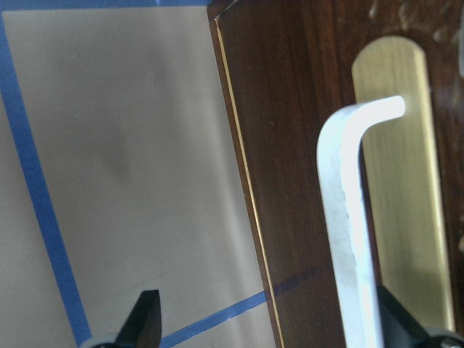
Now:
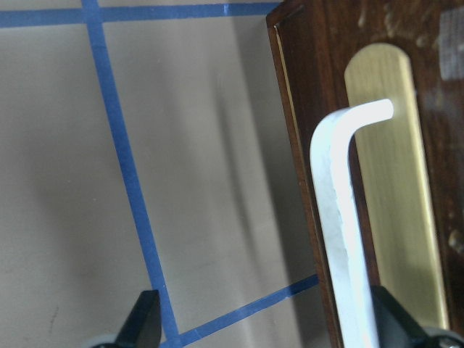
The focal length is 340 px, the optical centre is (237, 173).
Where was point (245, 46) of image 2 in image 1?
[181, 42]
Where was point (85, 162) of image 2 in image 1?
out of view
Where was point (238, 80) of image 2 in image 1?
[173, 80]
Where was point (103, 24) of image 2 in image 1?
[3, 13]
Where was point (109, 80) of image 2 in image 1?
[11, 79]
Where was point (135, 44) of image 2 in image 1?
[45, 37]
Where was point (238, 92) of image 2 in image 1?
[173, 94]
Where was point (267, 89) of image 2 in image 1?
[207, 90]
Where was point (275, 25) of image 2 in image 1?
[215, 18]
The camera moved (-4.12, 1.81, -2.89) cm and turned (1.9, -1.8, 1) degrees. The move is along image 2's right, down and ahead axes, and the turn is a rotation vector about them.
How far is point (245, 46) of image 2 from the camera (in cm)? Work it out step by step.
Same point in image 1: (181, 42)
Lens distortion: small
With the camera's turn undone = (181, 42) rotated by (-1.9, 1.8, -1) degrees = (190, 56)
Shift in x = 190 - 245 = -55 px
Pixels from centre = 190 - 237 = -47 px
Depth = (focal length × move right - pixels from centre × move ahead) / shift = (340 × (-4.12) - (-47) × (-2.89)) / (-55) = (-1400.8 - 135.83) / (-55) = -1536.63 / (-55) = 27.9 cm
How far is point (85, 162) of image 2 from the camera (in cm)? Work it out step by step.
Same point in image 1: out of view, so can't triangulate
Depth by eye ≈ 23.7 cm
